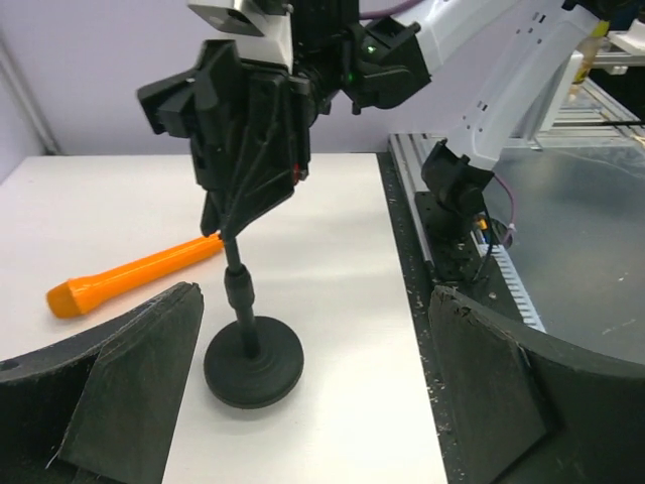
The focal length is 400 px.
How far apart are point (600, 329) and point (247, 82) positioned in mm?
522

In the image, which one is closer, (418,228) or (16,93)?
(418,228)

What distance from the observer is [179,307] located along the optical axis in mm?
125

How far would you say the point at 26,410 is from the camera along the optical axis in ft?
0.196

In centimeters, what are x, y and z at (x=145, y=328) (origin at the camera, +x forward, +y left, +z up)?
(10.0, 4.5, -2.1)

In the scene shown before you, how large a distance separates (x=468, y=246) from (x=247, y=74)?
434 millimetres

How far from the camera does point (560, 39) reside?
16.43 inches

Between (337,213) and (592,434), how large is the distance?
612 mm

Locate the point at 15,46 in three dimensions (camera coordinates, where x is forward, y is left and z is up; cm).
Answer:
(70.3, 55.2, 35.3)

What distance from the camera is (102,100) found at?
0.773 meters

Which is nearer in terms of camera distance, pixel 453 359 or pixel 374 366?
pixel 453 359

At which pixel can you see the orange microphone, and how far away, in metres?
[131, 272], 0.526 metres

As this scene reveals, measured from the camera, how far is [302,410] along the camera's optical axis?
432 millimetres

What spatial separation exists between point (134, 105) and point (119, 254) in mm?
356

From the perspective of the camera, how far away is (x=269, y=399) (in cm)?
42.2

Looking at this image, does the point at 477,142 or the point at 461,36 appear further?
the point at 477,142

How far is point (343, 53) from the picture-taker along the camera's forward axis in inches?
13.78

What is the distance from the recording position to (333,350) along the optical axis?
0.485m
